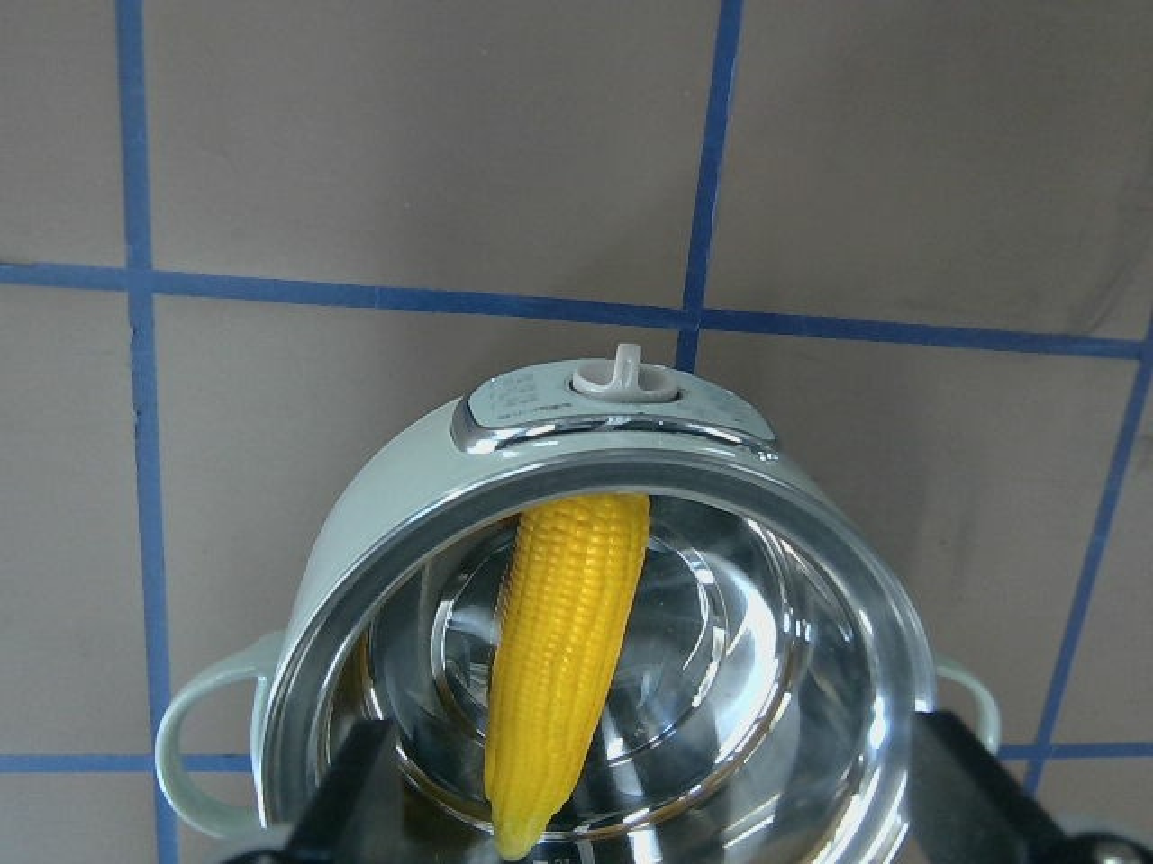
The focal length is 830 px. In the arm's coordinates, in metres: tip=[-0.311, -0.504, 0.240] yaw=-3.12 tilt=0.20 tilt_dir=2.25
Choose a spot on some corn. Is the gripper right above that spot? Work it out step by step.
Corn: at (570, 584)
Going straight down, the gripper lands at: (544, 425)
Offset right in the picture ≈ 0.001 m
Offset up in the picture ≈ -0.037 m
Picture right, in the arm's axes = (cos(yaw), sin(yaw)) = (cos(-3.12), sin(-3.12)) = (-1.000, -0.022)
Picture up, in the arm's axes = (-sin(yaw), cos(yaw)) = (0.022, -1.000)
Move = offset right × picture right + offset up × picture up = 0.001 × (-1.000, -0.022) + (-0.037) × (0.022, -1.000) = (-0.002, 0.037) m
Goal = tip + move = (-0.311, -0.504) + (-0.002, 0.037) = (-0.313, -0.467) m
Length of the move = √((-0.002)² + 0.037²) = 0.037 m
Lined up (within 0.02 m)? 0.037 ≥ 0.02, so no
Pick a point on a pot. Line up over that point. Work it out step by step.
Pot: at (775, 670)
Going straight down, the gripper lands at: (544, 425)
Offset right in the picture ≈ 0.099 m
Offset up in the picture ≈ -0.106 m
Picture right, in the arm's axes = (cos(yaw), sin(yaw)) = (cos(-3.12), sin(-3.12)) = (-1.000, -0.022)
Picture up, in the arm's axes = (-sin(yaw), cos(yaw)) = (0.022, -1.000)
Move = offset right × picture right + offset up × picture up = 0.099 × (-1.000, -0.022) + (-0.106) × (0.022, -1.000) = (-0.101, 0.104) m
Goal = tip + move = (-0.311, -0.504) + (-0.101, 0.104) = (-0.412, -0.400) m
Length of the move = √((-0.101)² + 0.104²) = 0.145 m
Lined up before the move (within 0.02 m)? 0.145 ≥ 0.02, so no
